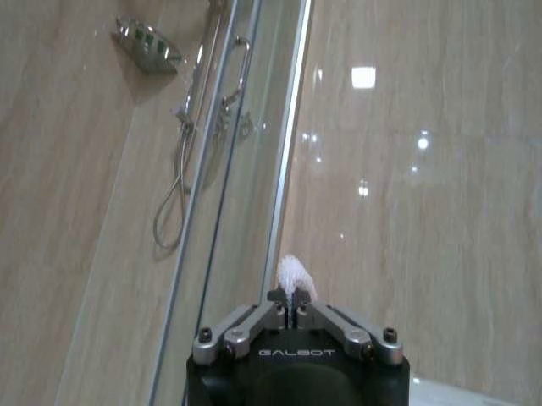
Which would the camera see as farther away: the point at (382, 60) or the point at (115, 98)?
point at (115, 98)
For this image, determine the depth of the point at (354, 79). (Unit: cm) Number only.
110.3
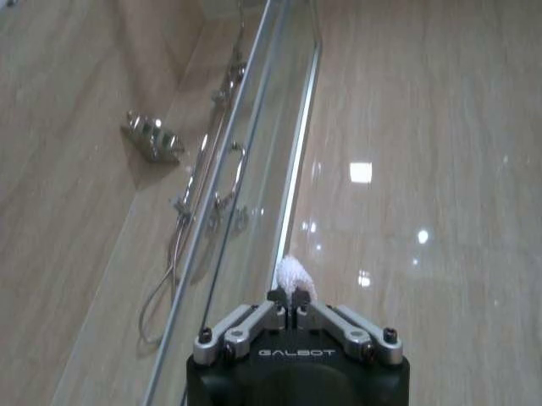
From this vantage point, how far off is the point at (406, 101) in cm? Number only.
120.3
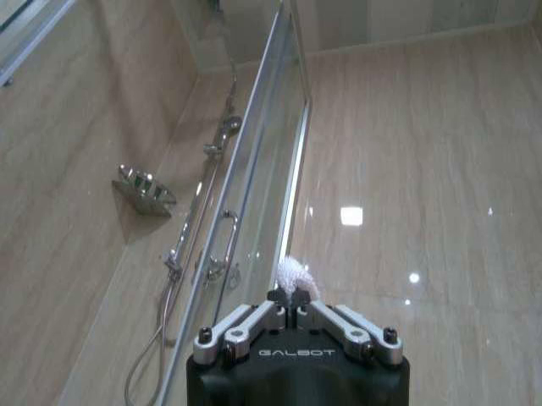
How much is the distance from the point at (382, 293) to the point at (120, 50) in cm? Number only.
148.8
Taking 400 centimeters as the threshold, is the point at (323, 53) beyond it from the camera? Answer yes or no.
No
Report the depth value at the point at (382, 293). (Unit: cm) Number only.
100.2
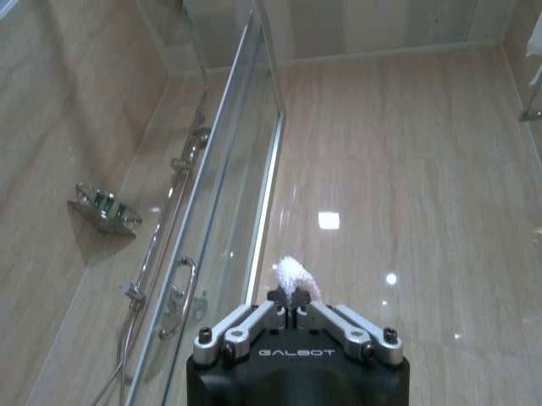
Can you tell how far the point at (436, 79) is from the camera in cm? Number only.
137.6
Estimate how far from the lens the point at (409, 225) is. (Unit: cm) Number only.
109.2
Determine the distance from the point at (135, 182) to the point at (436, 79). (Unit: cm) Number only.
162.9
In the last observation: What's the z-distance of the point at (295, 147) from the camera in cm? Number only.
137.1
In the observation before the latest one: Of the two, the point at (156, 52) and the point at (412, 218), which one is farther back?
point at (156, 52)
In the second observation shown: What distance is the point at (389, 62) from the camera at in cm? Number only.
130.9
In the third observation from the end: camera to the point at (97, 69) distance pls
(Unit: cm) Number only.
122.3
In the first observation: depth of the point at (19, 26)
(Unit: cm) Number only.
94.7
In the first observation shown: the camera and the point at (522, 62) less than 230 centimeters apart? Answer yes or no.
Yes
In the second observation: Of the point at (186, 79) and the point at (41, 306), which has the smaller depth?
point at (41, 306)
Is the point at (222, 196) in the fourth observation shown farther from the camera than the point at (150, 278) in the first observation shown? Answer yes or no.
No
